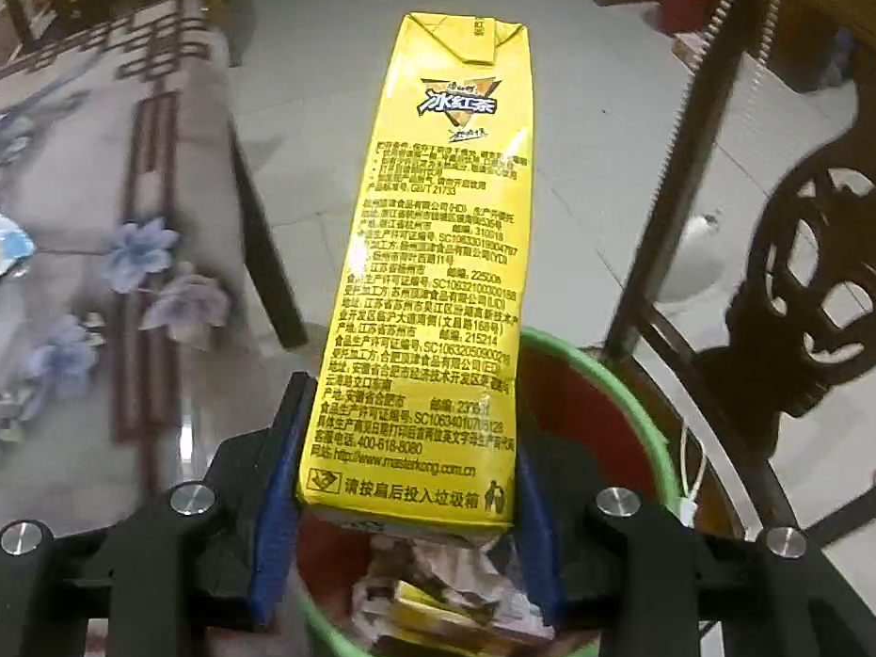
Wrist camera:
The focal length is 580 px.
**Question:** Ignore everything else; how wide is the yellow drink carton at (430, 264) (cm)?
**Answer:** Approximately 3.6 centimeters

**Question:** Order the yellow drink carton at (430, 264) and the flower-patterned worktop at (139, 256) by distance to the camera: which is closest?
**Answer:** The yellow drink carton

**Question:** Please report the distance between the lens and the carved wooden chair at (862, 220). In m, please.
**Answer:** Approximately 0.325 meters

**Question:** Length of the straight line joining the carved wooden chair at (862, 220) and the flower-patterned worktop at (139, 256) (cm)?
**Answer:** Approximately 51.3 centimeters

